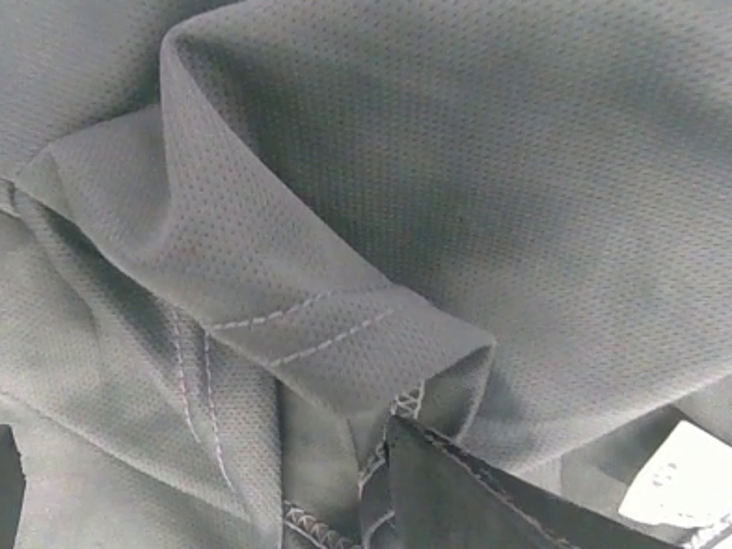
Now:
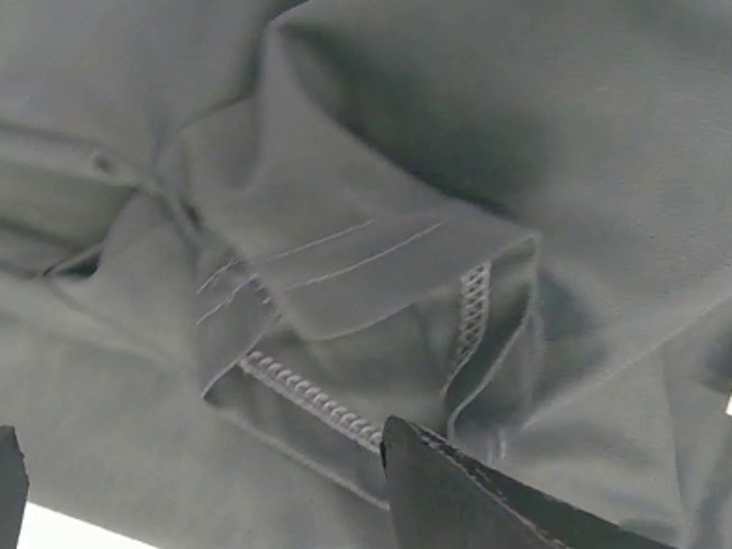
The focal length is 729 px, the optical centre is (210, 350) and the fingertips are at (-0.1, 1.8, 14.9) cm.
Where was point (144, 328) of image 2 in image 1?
out of view
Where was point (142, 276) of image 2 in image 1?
out of view
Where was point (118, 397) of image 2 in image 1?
out of view
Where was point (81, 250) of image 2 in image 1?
out of view
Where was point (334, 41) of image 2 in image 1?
[251, 67]
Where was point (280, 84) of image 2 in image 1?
[188, 110]
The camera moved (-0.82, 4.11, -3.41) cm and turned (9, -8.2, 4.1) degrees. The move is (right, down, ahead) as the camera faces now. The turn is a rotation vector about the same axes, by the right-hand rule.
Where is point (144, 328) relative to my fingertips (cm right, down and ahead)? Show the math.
Match in image 1: out of view, so can't triangulate
Estimated depth ≈ 20.3 cm
Right of the camera = (x - centre x) × depth / focal length = (144 - 210) × 20.3 / 729 = -1.8 cm
Down from the camera = (y - centre y) × depth / focal length = (328 - 350) × 20.3 / 729 = -0.6 cm
Offset = (right, down, depth) - fingertips = (-1.8, -0.6, 20.3) - (-0.1, 1.8, 14.9) = (-1.7, -2.4, 5.4) cm
Between the fingers? no
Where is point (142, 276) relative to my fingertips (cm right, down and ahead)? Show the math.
Match in image 1: out of view, so can't triangulate
Estimated depth ≈ 19.7 cm
Right of the camera = (x - centre x) × depth / focal length = (142 - 210) × 19.7 / 729 = -1.8 cm
Down from the camera = (y - centre y) × depth / focal length = (276 - 350) × 19.7 / 729 = -2.0 cm
Offset = (right, down, depth) - fingertips = (-1.8, -2.0, 19.7) - (-0.1, 1.8, 14.9) = (-1.7, -3.8, 4.8) cm
Between the fingers? no
